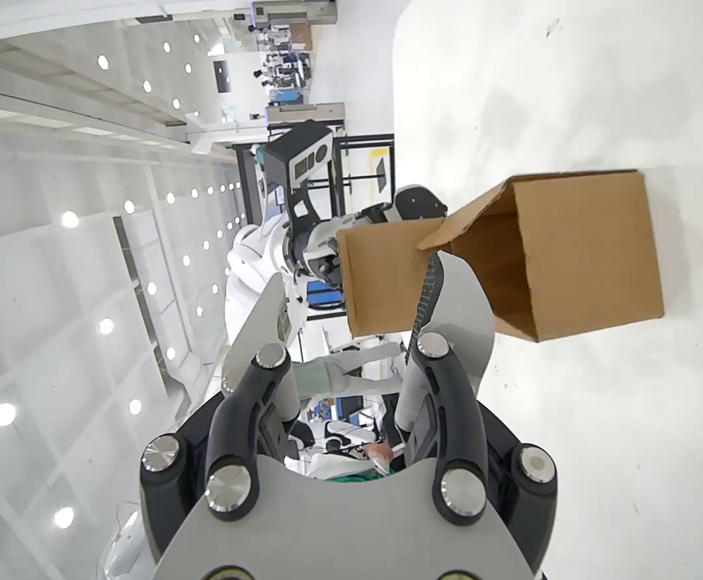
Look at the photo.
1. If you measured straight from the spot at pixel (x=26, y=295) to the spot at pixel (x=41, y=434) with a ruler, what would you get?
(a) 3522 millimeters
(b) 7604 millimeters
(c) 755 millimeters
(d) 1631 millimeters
(d) 1631 millimeters
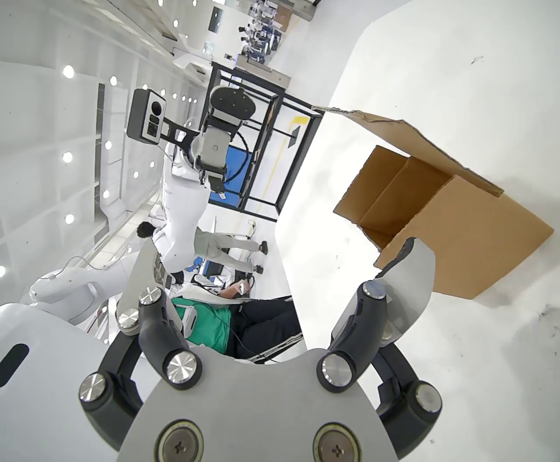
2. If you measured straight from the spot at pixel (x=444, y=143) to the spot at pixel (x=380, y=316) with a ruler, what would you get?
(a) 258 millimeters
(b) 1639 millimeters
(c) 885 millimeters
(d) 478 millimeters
(a) 258 millimeters
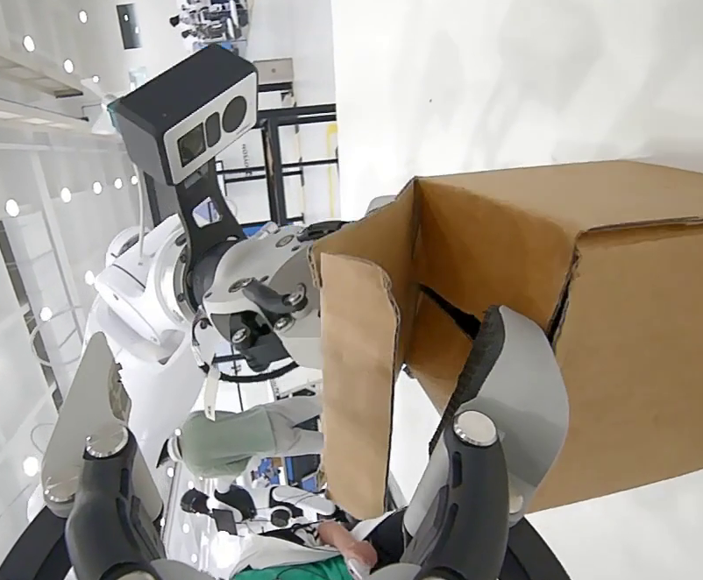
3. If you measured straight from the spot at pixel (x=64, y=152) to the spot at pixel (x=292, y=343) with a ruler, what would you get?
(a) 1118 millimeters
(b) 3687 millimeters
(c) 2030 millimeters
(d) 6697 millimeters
(d) 6697 millimeters
